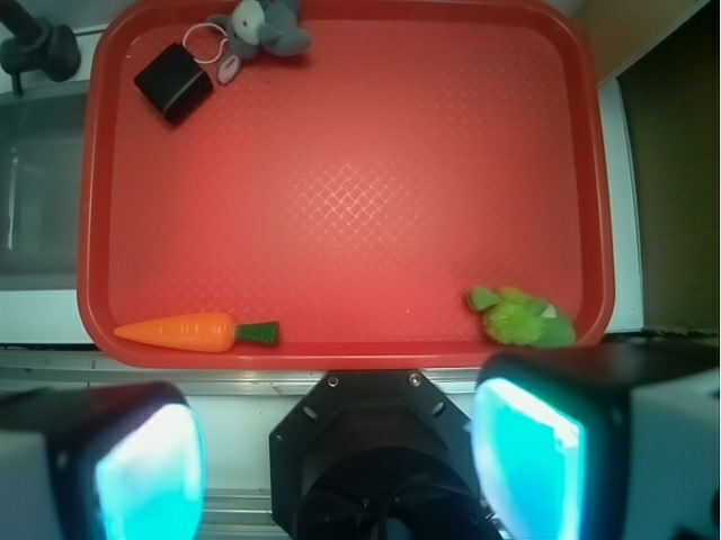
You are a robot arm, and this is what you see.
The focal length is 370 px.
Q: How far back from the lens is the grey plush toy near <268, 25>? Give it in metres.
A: 0.261 m, roughly.
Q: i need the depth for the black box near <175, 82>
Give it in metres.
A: Roughly 0.270 m from the viewpoint.
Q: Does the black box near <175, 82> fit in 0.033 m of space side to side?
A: Nope.
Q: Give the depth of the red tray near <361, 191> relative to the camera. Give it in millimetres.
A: About 291 mm from the camera.
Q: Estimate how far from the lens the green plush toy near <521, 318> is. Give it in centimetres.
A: Somewhere near 25.3 cm.
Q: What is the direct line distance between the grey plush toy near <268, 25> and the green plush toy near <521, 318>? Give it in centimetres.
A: Roughly 27.7 cm.
